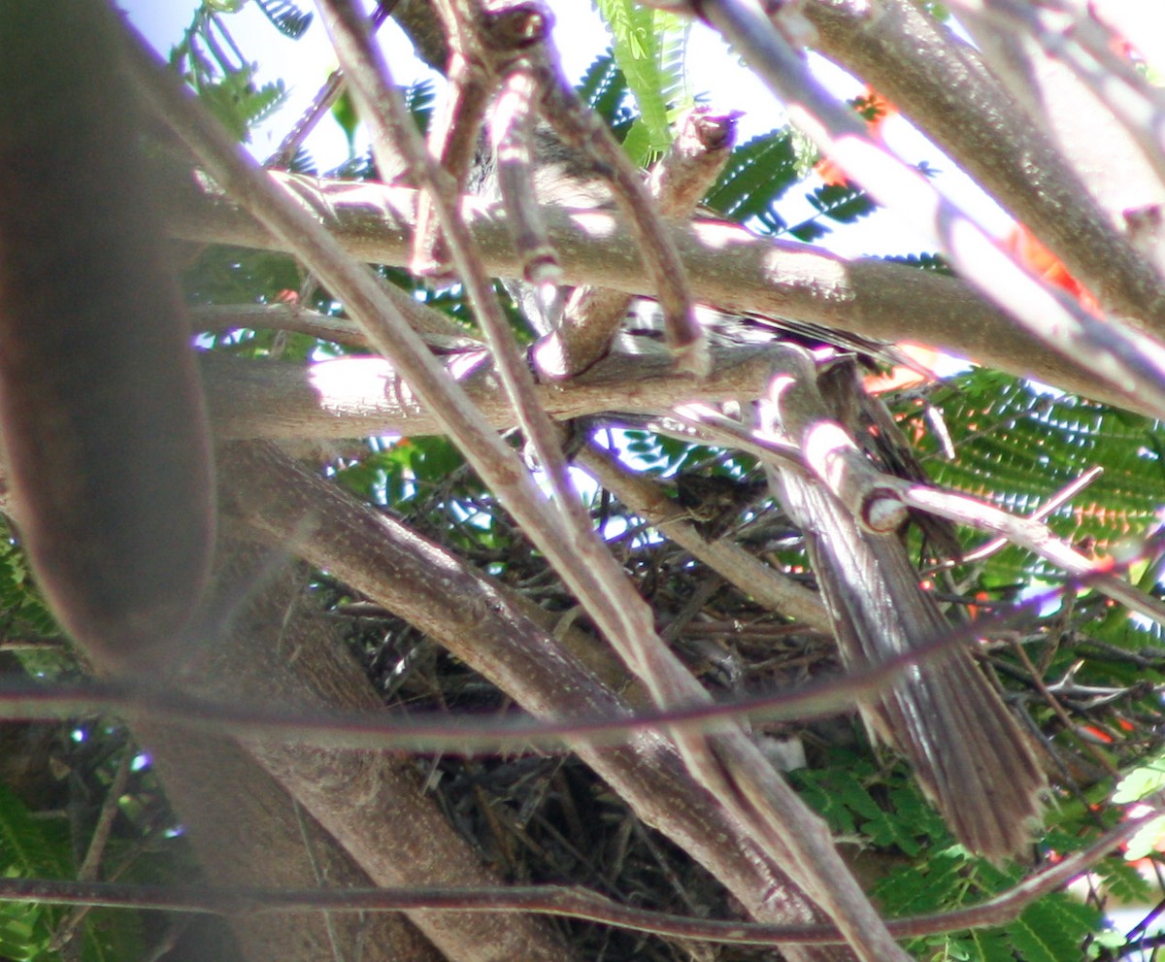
**Question:** In this image, is the dry stick @ x=404, y=414 narrower than 2.1 in?
**Answer:** yes

**Question:** How far from the camera would you say the dry stick @ x=404, y=414 is? Answer in a sentence.
**Answer:** The camera is 38.7 in from the dry stick @ x=404, y=414.

**Question:** How broad is the branch @ x=500, y=658? Tell me briefly.
**Answer:** Somewhere near 1.8 in.

**Question:** Of the two, the bird @ x=855, y=563 and the thick branch @ x=707, y=264, which is closest to the camera? Tell me briefly.
**Answer:** The thick branch.

